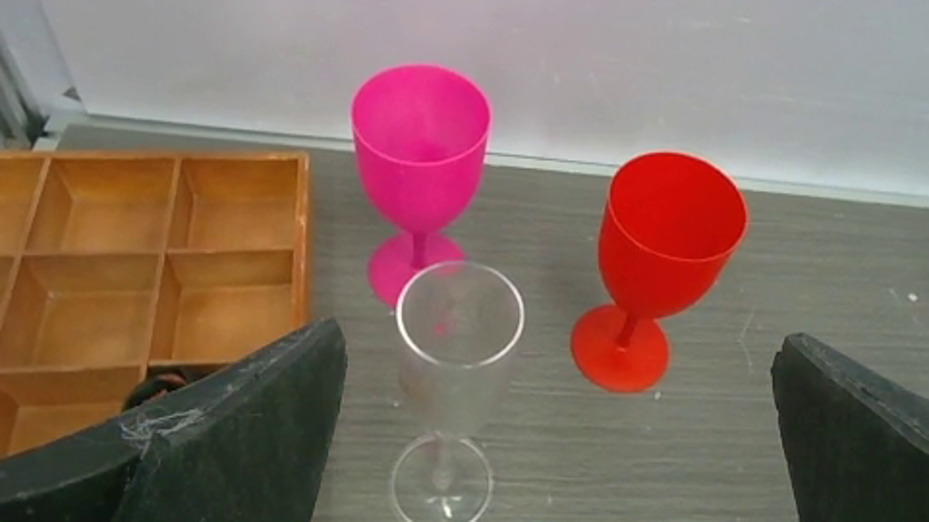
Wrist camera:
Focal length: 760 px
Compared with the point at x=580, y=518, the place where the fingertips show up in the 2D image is higher.
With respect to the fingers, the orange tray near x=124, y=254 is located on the left.
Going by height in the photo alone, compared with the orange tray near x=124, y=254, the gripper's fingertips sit lower.
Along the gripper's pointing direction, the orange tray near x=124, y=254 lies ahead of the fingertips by 9.1 in.
